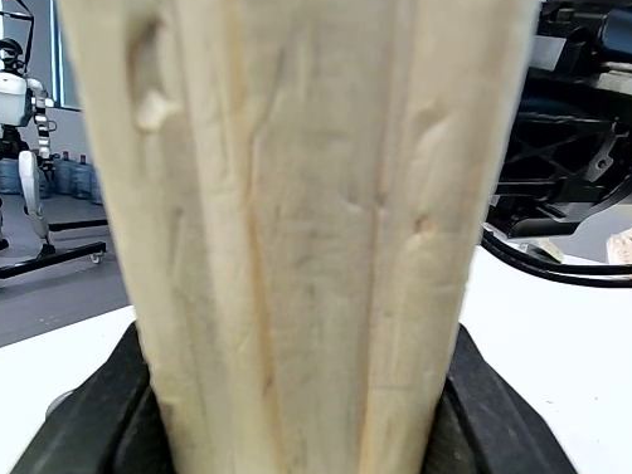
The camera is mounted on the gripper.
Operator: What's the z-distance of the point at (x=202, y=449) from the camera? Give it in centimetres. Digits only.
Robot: 5.9
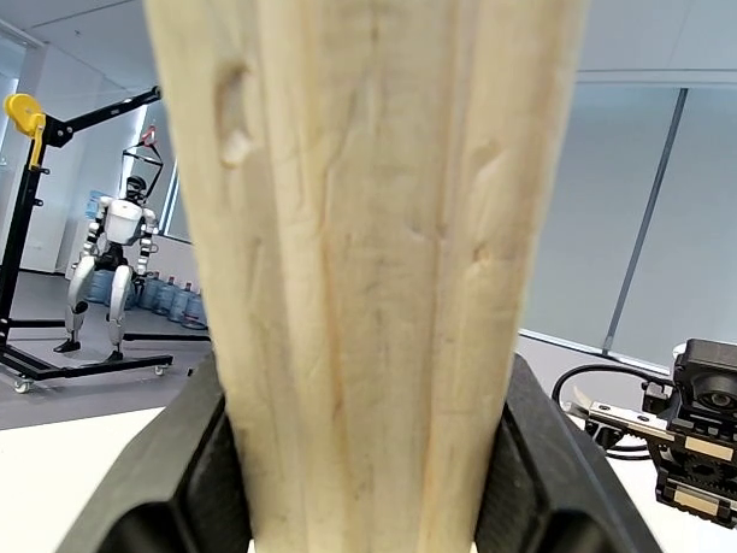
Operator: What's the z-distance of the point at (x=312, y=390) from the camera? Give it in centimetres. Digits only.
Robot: 5.6
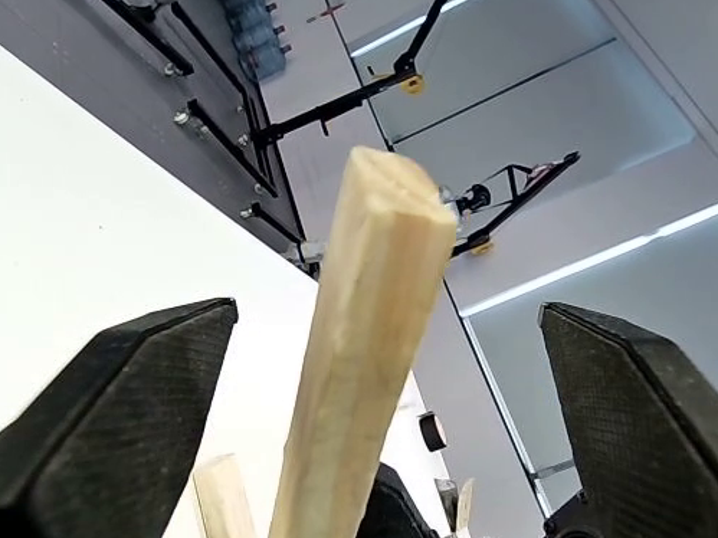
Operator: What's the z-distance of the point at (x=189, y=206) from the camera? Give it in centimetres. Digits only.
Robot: 54.1
